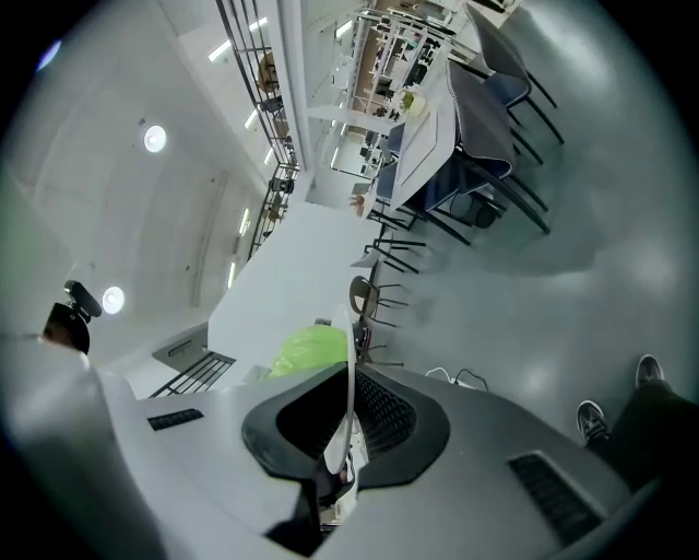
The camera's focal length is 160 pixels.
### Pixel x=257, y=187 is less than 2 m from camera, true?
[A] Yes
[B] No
B

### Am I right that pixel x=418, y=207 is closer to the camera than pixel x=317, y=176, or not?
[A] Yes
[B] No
A

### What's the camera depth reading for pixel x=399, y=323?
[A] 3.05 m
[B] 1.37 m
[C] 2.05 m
C

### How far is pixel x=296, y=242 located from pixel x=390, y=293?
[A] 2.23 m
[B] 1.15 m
A

